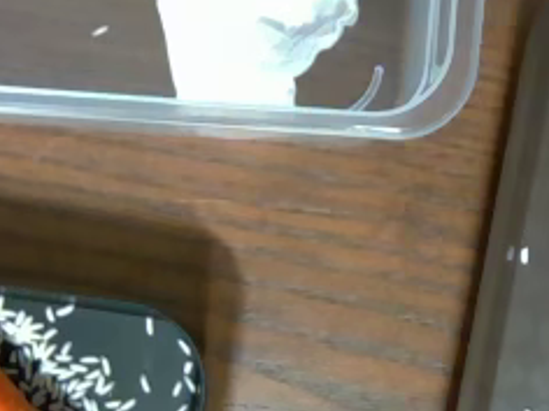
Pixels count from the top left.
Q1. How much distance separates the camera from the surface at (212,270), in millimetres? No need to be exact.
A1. 280 millimetres

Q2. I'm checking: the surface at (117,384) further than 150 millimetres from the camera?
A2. yes

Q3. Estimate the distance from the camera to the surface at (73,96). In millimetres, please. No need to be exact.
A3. 285 millimetres

